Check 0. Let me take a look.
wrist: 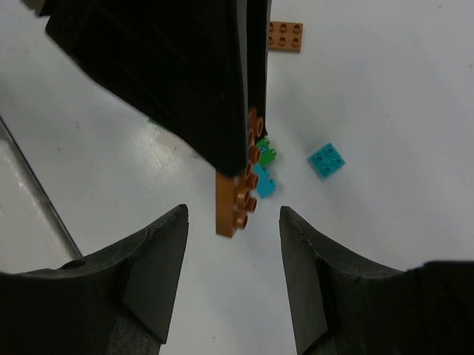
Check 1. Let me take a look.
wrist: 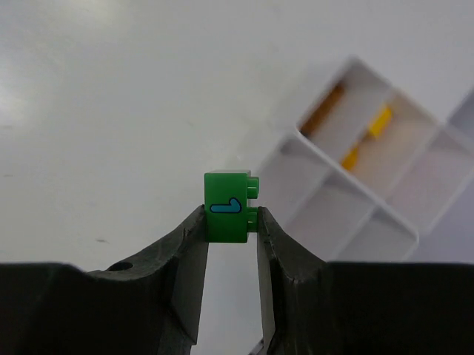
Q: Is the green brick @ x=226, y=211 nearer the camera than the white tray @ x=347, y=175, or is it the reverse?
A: The green brick
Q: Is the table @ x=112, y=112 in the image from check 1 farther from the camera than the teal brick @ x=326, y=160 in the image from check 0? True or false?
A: False
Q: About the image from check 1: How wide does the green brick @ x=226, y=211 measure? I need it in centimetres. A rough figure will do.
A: 2 cm
